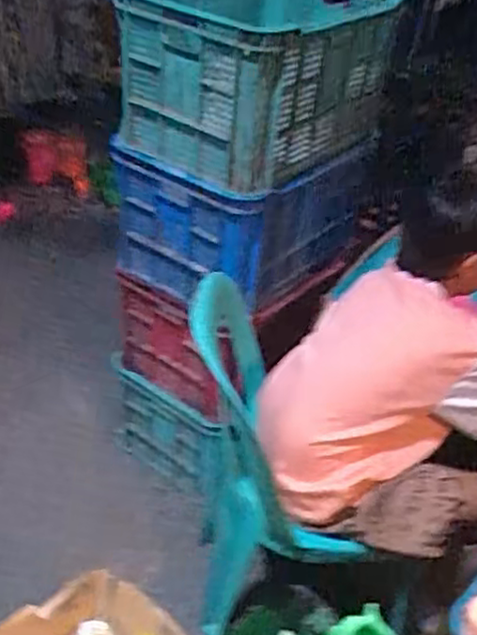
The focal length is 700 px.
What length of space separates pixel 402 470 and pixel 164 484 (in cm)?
67.0

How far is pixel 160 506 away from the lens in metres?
1.657

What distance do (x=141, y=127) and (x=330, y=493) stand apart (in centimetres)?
70.7

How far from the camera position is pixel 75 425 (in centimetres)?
176.7

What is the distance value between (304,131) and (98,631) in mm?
882

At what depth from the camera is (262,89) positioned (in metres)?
1.102

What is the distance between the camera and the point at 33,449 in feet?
5.785

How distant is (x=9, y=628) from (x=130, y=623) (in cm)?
16.7

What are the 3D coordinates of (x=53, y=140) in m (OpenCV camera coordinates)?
(-0.724, -0.697, 2.774)

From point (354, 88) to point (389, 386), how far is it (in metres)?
0.569

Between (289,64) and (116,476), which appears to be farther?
(116,476)

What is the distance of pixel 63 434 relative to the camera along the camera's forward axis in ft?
5.829

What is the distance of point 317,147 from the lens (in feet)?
4.200

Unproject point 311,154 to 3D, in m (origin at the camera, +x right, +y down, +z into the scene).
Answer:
(0.133, -0.299, 1.287)

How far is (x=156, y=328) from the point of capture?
1.487 m

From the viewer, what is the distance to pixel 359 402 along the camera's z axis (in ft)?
3.804

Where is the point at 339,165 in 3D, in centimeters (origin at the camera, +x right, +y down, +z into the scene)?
(19.6, -29.5, 136.3)

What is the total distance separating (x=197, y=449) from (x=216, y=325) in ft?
1.202

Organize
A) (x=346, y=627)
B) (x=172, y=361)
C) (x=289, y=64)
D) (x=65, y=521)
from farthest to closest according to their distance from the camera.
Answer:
(x=65, y=521), (x=172, y=361), (x=289, y=64), (x=346, y=627)

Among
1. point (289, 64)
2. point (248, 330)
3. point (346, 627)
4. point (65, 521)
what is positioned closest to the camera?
point (346, 627)

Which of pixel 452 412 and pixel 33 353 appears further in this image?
pixel 33 353

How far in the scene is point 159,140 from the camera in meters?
1.239

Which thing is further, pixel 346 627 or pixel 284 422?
pixel 284 422
